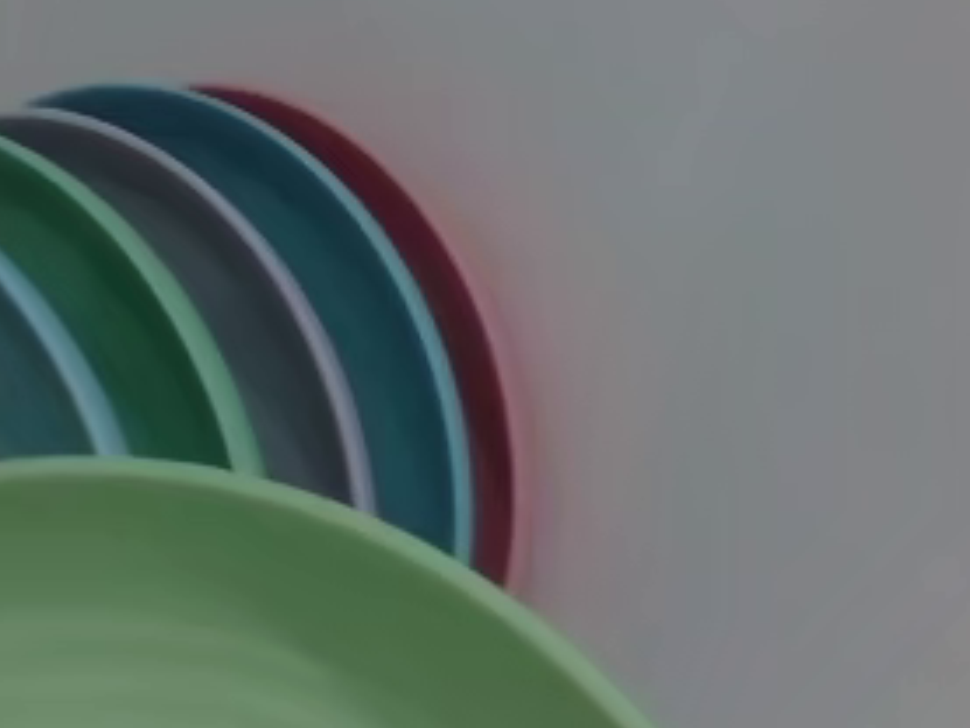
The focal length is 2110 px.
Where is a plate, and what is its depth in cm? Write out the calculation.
Location: (253, 309)
Edge pixels: (65, 112), (369, 483)
Span in the image = √((369 - 65)² + (483 - 112)²) = 480 px
Real span ≈ 10.7 cm
Distance from the camera = focal length · real span / span in the image = 2110 · 10.7 / 480 = 47.0 cm
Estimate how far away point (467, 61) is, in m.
0.499
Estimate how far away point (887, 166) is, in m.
0.447
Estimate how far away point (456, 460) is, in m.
0.468
